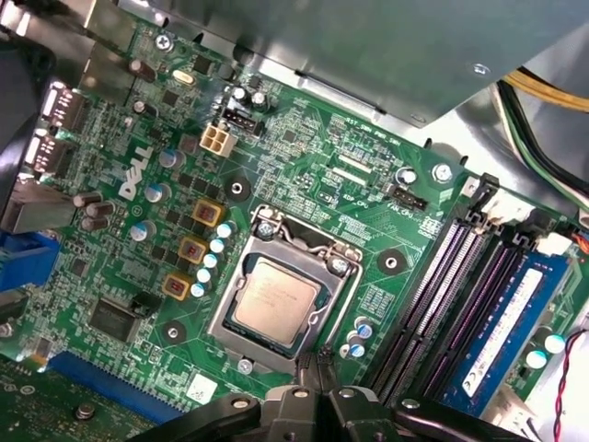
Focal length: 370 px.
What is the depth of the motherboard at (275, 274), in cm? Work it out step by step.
Actual size ≈ 24.7 cm
Opposite edges: (32, 171), (532, 384)
Size in the image = √((532 - 32)² + (384 - 171)²) = 543 px
Depth = focal length · actual size / size in the image = 370 · 24.7 / 543 = 16.8 cm
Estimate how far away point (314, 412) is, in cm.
9.2
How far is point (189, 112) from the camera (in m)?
0.162
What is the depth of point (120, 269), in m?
0.173
